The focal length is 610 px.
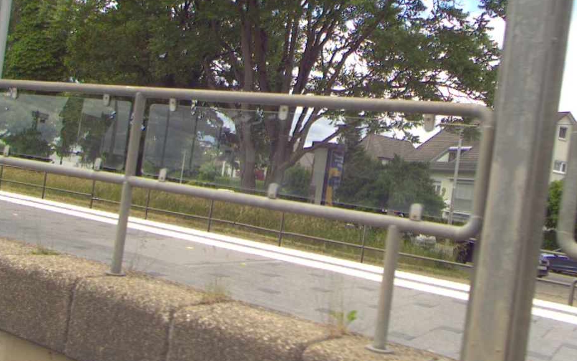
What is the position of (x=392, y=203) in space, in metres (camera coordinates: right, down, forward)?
(3.14, 0.66, 18.41)

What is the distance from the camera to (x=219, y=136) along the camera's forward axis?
4208 centimetres

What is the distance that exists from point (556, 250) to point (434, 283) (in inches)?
99.2

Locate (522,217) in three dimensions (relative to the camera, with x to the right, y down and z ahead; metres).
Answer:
(0.77, 0.12, 2.01)

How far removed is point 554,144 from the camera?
2081 millimetres

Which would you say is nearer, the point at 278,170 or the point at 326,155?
the point at 278,170

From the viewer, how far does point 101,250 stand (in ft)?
12.7

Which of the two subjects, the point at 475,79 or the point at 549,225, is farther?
the point at 475,79

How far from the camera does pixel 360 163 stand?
6716 centimetres

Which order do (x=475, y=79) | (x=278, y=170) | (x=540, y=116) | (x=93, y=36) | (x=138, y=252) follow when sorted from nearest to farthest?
(x=540, y=116) → (x=138, y=252) → (x=475, y=79) → (x=278, y=170) → (x=93, y=36)

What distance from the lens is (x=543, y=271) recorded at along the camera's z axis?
2055mm

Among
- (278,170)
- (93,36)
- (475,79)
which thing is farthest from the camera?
(93,36)

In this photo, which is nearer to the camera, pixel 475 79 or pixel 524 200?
pixel 524 200

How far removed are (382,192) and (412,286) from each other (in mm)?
14884

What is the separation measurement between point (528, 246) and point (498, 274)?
130mm

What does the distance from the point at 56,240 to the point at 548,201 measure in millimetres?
3102

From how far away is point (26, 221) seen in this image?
493 cm

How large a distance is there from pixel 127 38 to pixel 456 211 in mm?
33773

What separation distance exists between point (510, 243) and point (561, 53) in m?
0.64

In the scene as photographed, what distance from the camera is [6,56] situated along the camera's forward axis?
154 inches

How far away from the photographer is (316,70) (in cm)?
2284

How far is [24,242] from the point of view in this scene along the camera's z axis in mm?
3550

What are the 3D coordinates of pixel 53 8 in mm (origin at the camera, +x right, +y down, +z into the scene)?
(-8599, -6051, 22468)
